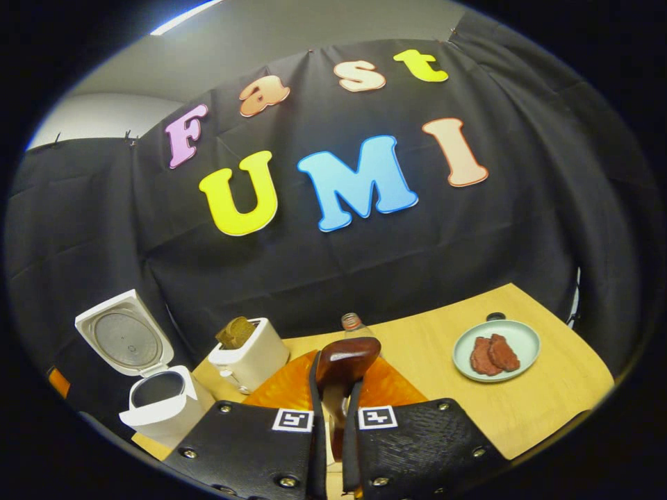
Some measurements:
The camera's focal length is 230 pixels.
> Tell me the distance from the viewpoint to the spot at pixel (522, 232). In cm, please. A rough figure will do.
Around 60 cm.
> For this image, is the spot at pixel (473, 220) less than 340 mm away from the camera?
No.
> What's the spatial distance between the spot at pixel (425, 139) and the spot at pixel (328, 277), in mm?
Around 641 mm.
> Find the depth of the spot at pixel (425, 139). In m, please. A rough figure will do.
Around 0.63 m.
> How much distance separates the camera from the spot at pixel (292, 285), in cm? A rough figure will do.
Around 77 cm.
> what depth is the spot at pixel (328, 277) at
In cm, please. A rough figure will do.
Around 75 cm.
